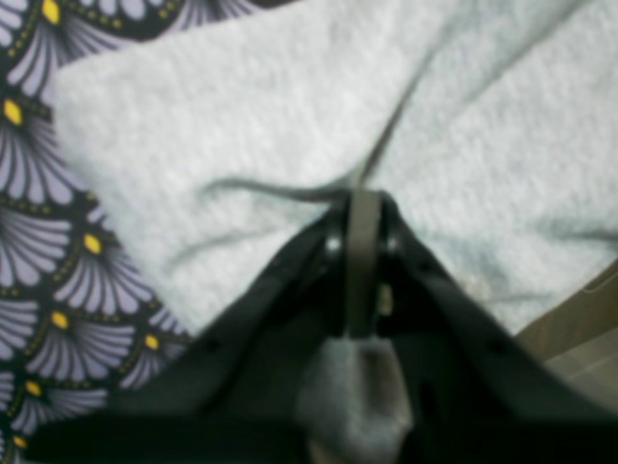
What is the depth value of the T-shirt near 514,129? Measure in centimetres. roughly 11.1 centimetres
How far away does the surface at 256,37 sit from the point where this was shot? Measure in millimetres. roughly 99 millimetres
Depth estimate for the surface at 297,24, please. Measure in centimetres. roughly 9.9 centimetres
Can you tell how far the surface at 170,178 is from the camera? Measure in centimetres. roughly 10.0 centimetres
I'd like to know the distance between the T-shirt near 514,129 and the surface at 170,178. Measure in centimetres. roughly 10.9 centimetres
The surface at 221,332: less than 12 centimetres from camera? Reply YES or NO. YES
